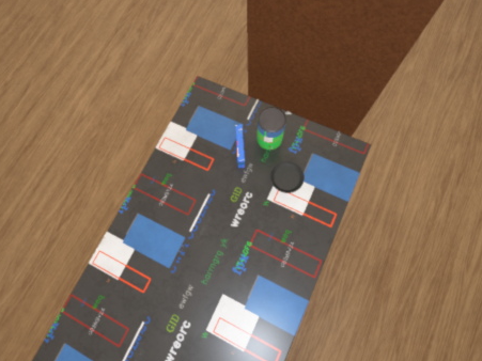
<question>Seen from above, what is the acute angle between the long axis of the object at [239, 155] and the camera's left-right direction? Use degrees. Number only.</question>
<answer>87</answer>
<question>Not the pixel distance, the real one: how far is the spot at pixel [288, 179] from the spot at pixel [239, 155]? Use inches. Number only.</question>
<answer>5.5</answer>
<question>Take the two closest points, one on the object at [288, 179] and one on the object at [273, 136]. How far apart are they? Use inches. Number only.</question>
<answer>1.6</answer>
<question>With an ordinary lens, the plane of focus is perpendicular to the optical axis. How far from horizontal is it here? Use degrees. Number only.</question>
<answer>16</answer>
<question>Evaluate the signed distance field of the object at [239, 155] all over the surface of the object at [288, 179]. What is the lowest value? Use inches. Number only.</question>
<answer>2.6</answer>
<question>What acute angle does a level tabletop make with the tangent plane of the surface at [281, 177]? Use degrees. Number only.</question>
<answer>0</answer>
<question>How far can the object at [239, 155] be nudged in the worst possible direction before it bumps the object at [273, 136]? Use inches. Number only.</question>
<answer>1.4</answer>
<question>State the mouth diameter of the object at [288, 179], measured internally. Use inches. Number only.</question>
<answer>3.2</answer>
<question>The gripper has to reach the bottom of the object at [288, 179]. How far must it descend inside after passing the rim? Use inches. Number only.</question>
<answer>0.4</answer>
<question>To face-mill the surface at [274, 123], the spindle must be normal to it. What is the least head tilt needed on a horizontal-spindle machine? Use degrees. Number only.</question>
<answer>89</answer>
